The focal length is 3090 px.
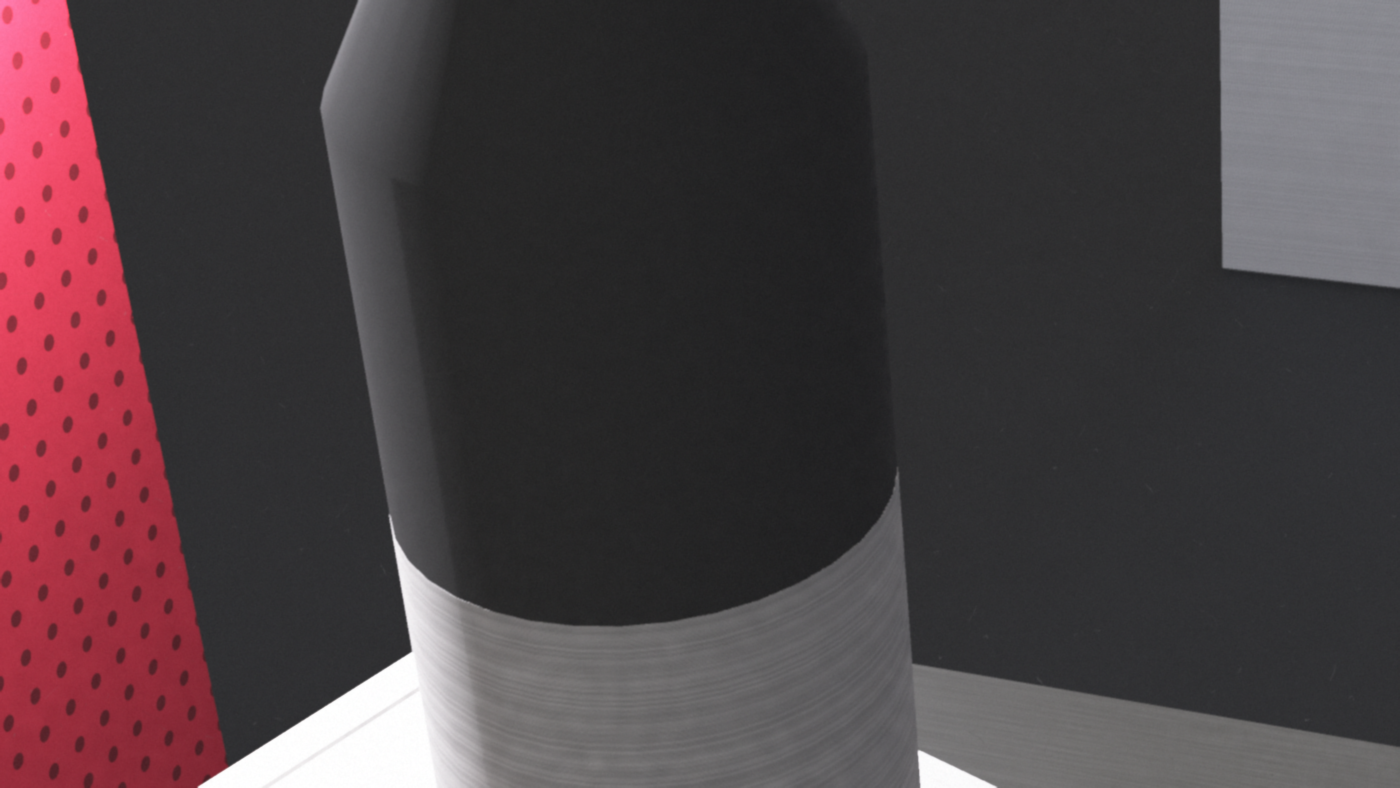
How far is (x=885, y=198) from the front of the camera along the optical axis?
12.044 ft

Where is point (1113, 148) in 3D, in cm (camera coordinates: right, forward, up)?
(49.9, 372.9, 29.6)

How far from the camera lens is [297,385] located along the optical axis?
3.413 m

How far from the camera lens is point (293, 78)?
4140mm

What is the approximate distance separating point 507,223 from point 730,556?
69mm

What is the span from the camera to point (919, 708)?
1.433m

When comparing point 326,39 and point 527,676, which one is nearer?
point 527,676

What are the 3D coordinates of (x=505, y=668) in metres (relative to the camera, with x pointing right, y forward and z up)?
(-0.032, 0.509, -0.045)

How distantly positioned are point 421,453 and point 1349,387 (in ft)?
9.174

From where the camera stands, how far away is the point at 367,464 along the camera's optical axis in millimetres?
3252

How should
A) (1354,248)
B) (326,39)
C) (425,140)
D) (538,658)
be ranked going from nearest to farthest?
(425,140) < (538,658) < (1354,248) < (326,39)

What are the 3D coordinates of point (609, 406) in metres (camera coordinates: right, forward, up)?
(-0.014, 0.476, -0.002)

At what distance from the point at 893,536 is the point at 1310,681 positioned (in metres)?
2.314

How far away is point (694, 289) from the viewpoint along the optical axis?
1.539 ft

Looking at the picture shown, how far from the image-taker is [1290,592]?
2.893 meters

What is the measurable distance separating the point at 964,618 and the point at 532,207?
2473 mm

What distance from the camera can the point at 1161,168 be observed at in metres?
3.671

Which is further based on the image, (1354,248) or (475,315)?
(1354,248)

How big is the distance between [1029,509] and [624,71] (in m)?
2.627

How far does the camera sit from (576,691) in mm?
505

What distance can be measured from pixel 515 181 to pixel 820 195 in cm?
4.9

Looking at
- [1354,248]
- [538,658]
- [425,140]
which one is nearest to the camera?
[425,140]
